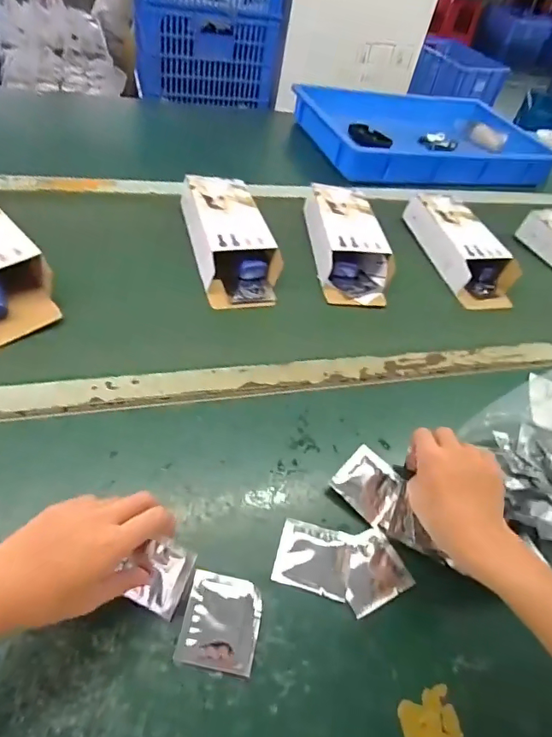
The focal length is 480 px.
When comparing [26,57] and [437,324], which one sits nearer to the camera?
[437,324]

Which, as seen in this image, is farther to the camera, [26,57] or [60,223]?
[26,57]

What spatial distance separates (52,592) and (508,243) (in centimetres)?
94.7

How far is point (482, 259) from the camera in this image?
2.541 ft

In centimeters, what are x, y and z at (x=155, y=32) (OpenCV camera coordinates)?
(-38.7, -107.5, 153.9)

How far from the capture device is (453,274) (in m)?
0.78

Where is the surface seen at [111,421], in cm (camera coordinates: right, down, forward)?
(-17.4, 5.6, 51.0)

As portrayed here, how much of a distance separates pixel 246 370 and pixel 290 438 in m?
0.10

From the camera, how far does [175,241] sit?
73.9 cm

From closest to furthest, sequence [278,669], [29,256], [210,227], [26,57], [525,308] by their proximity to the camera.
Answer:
[278,669]
[29,256]
[210,227]
[525,308]
[26,57]

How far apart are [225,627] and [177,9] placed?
5.734ft

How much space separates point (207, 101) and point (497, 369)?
1.48m

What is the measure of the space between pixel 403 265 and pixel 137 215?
19.38 inches

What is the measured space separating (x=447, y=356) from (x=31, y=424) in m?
0.53

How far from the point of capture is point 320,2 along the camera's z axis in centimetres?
164.1

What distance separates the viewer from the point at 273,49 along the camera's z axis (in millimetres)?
1617

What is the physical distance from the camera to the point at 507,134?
3.771 ft

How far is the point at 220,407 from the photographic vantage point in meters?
0.55

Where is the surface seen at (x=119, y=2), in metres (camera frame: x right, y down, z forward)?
(-0.730, -1.700, 2.240)

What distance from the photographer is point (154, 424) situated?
0.52 m

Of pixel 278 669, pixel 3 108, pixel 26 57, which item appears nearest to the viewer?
pixel 278 669

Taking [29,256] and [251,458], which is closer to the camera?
[251,458]

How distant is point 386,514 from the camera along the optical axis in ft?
1.62
